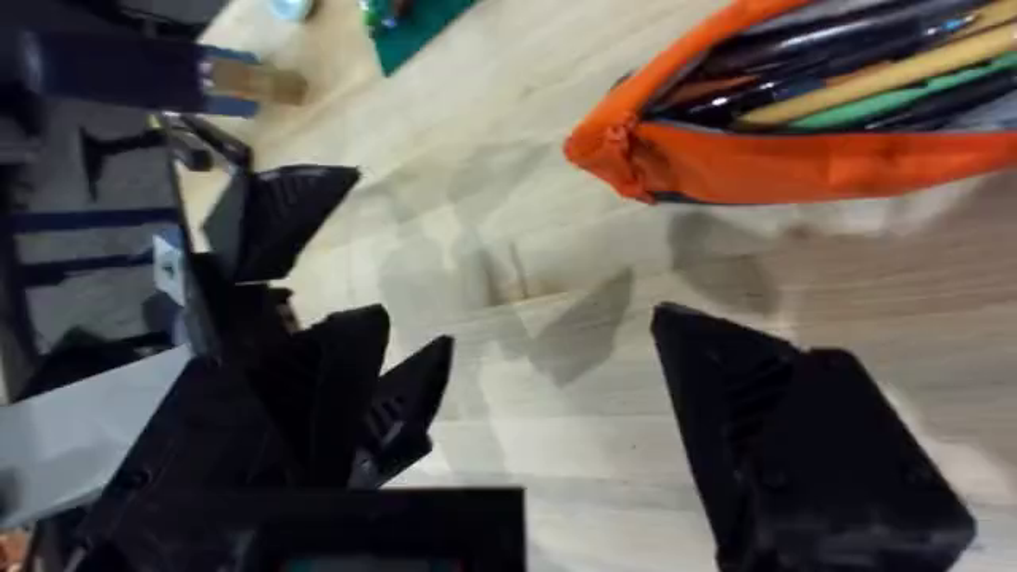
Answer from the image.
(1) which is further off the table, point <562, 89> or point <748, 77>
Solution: point <748, 77>
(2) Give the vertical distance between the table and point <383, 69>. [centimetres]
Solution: 0.0
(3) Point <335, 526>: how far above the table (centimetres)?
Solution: 29.5
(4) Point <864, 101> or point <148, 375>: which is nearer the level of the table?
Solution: point <864, 101>
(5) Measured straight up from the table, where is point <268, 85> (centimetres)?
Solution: 3.8
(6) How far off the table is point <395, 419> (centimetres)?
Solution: 18.2
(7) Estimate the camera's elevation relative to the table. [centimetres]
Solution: 33.7
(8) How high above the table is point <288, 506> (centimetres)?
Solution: 29.7
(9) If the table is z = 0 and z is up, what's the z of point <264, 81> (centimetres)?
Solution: 4.2
